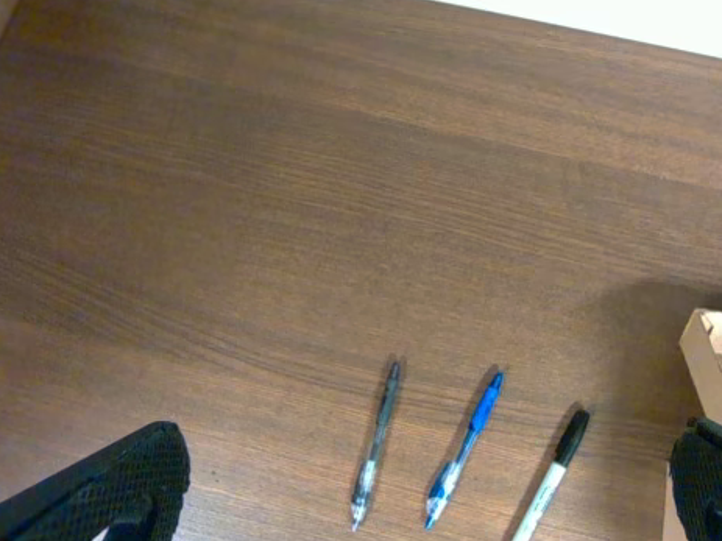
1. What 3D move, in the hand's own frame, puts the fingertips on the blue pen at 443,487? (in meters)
Right: 0.006 meters / down: 0.285 meters / forward: 0.233 meters
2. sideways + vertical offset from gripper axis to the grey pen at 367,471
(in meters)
Left: 0.060 meters / down: 0.276 meters
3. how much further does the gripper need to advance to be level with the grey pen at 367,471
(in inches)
9.5 inches
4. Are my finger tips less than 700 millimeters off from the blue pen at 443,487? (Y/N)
Y
